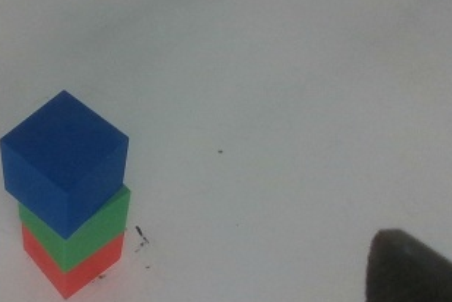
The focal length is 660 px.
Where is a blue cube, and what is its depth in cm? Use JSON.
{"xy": [65, 150], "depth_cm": 36.7}
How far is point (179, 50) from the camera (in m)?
0.63
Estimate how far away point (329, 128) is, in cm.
59.1
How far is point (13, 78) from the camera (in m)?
0.60
